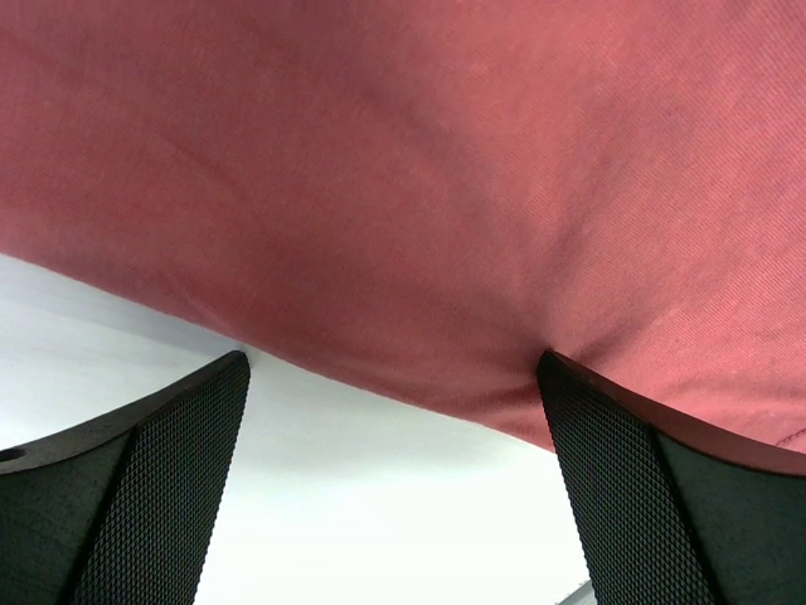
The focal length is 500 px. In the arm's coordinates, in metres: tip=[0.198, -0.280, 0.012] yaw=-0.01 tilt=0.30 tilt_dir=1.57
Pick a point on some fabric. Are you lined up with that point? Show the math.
Fabric: pixel (407, 195)
Going straight down, the gripper lands at: (393, 365)
Gap right in the image ≈ 0.003 m
Gap up in the image ≈ 0.054 m
Image right, in the arm's axes = (cos(yaw), sin(yaw)) = (cos(-0.01), sin(-0.01)) = (1.000, -0.010)
Image up, in the arm's axes = (-sin(yaw), cos(yaw)) = (0.010, 1.000)
Move = gap right * image right + gap up * image up = 0.003 * (1.000, -0.010) + 0.054 * (0.010, 1.000) = (0.004, 0.054) m
New position = tip + move = (0.198, -0.280) + (0.004, 0.054) = (0.202, -0.226) m
Distance to move = sqrt(0.004^2 + 0.054^2) = 0.054 m
Lined up (within 0.02 m)? 0.054 >= 0.02, so no
